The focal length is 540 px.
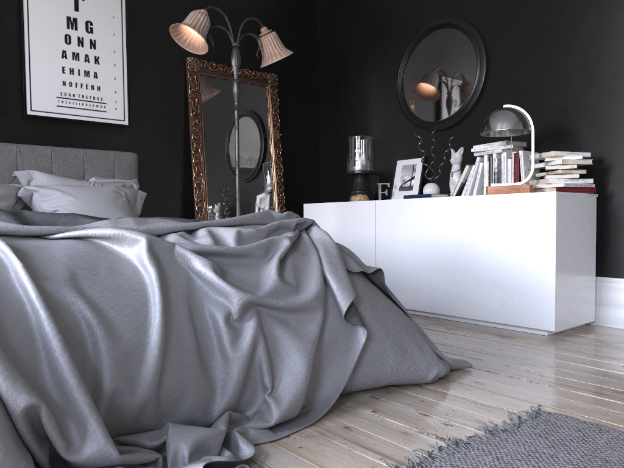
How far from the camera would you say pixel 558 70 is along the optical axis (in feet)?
12.5

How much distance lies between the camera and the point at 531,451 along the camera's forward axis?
166 cm

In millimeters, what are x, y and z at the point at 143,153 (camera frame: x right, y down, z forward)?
(-1436, -780, 4606)

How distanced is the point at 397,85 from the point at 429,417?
3.63m

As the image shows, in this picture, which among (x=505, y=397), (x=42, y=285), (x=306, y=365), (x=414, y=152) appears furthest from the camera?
(x=414, y=152)

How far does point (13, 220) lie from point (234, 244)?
2.76 feet

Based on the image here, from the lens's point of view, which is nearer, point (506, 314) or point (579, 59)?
point (506, 314)

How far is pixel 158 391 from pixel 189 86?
3.67 metres

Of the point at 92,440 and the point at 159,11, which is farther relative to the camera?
the point at 159,11

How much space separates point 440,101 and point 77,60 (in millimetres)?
2942

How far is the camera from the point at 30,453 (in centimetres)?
142

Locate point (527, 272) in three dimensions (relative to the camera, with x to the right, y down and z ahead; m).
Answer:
(1.34, 0.17, 3.36)

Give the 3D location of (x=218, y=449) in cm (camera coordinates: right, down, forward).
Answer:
(-28, 61, 162)

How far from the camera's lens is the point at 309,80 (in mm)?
5739

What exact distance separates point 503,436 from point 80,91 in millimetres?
3903

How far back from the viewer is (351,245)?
457 centimetres

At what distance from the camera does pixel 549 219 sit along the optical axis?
3.24 meters

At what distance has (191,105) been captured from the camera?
4.80 meters

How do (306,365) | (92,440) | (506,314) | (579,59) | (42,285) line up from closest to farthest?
(92,440) < (42,285) < (306,365) < (506,314) < (579,59)

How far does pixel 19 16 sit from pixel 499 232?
376 cm

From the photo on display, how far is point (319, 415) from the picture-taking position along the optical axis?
1965 mm

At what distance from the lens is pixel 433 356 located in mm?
2381

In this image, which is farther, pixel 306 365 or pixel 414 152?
pixel 414 152
